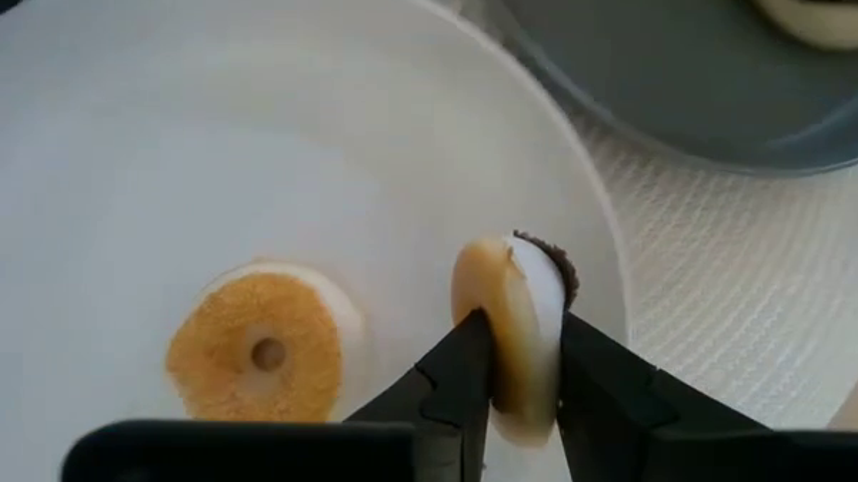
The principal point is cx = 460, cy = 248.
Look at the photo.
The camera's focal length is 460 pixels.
[request] Please state where the mini donut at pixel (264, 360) is relative to the camera as three numbers (x, y, z) in mm, using axes x right, y up, z backward.
[reply] (-46, -26, -108)
